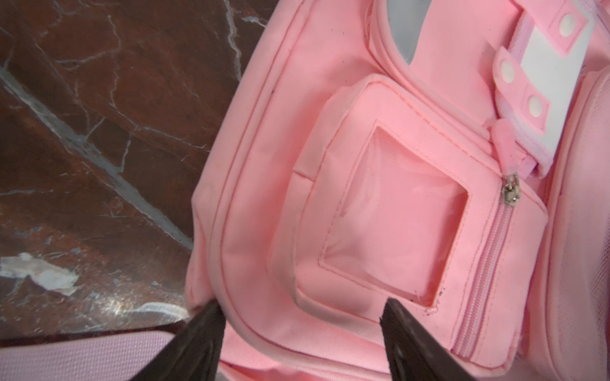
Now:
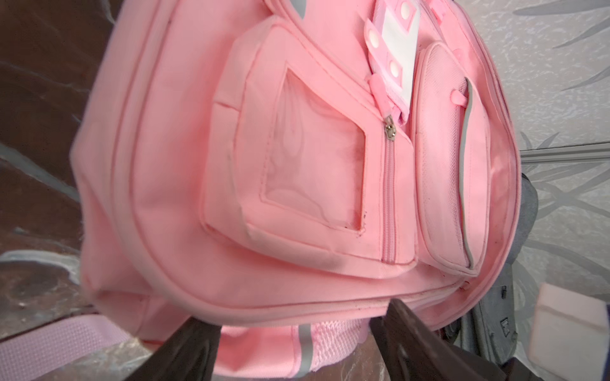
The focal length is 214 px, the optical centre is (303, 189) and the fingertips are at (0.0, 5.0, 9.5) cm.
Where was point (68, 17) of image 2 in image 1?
[207, 82]
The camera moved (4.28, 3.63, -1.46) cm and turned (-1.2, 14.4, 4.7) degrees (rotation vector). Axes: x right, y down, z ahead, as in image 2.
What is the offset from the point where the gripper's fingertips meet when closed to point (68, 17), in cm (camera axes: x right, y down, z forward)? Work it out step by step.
Match in image 1: (207, 82)
Lens distortion: small
Corrected for the turn = (207, 82) rotated by (1.2, -14.4, -4.7) degrees = (120, 69)
Parallax in x = 120 - 68 = 52 px
Pixels from centre = 120 - 303 = -183 px
Depth = (focal length * move right - pixels from centre * move ahead) / parallax = (214 * 4.28 - (-183) * (-1.46)) / 52 = (915.92 - 267.18) / 52 = 648.74 / 52 = 12.5 cm
Right of the camera ~ -13.8 cm
Down from the camera ~ -9.5 cm
From the fingertips = (right, down, depth) - fingertips = (-13.8, -9.5, 12.5) - (0.0, 5.0, 9.5) = (-13.8, -14.5, 3.0) cm
If I closed now, would that point be between the fingertips? no
